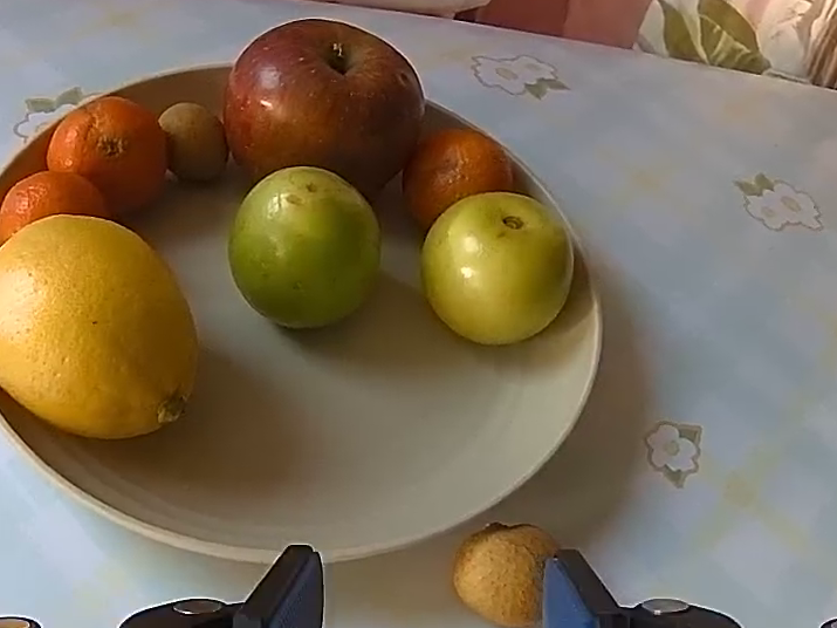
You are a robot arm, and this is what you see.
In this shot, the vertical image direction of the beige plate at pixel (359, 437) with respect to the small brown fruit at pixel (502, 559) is up.
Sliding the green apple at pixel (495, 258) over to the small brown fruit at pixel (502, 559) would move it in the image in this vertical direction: down.
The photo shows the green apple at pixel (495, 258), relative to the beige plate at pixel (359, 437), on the right.
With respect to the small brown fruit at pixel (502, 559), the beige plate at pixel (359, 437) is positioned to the left in the frame.
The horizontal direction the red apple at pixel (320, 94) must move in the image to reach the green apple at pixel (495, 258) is right.
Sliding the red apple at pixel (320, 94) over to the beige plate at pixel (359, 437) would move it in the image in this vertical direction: down.
